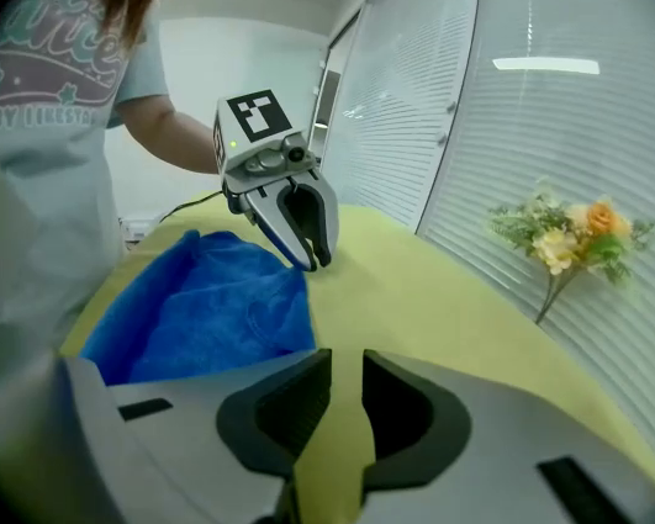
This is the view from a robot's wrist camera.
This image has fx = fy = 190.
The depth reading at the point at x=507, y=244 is 27 centimeters.
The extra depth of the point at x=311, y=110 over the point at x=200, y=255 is 148 centimeters.
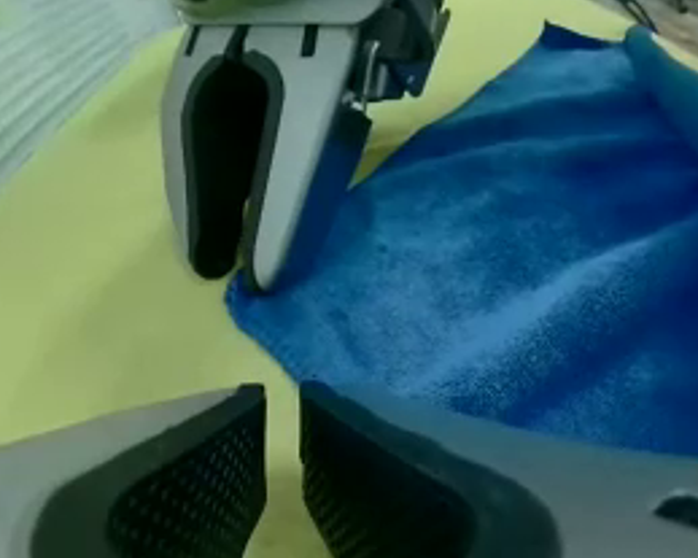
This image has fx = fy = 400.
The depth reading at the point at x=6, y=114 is 33 centimeters.
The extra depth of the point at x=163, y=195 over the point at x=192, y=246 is 7 centimeters.
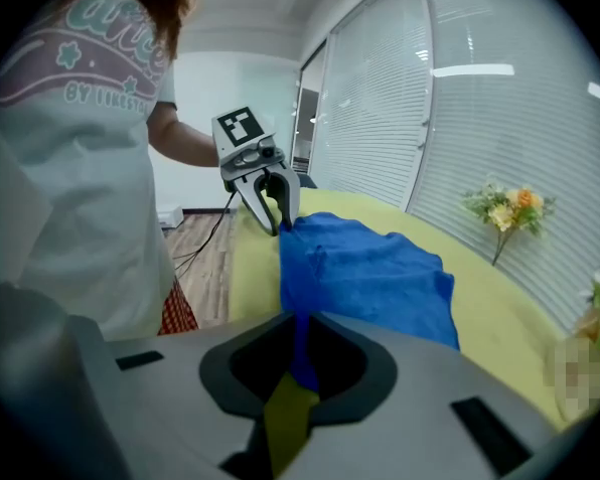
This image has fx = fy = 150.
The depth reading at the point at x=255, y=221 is 26 centimeters.
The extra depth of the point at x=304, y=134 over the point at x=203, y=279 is 86 centimeters.
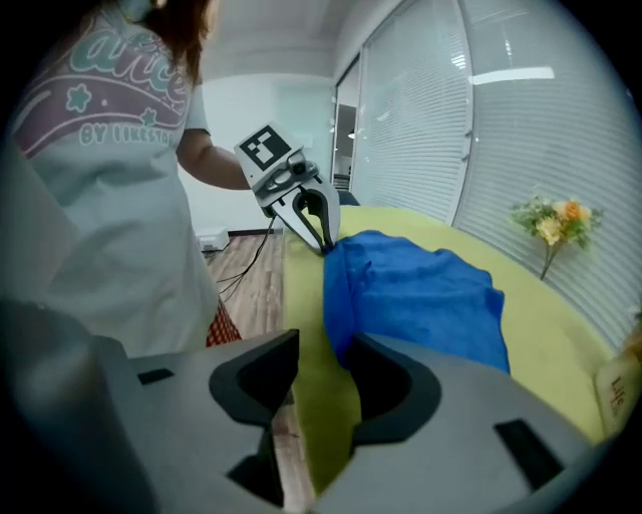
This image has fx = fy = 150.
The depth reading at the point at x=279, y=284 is 130 centimeters.
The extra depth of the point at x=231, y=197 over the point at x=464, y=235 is 145 centimeters.
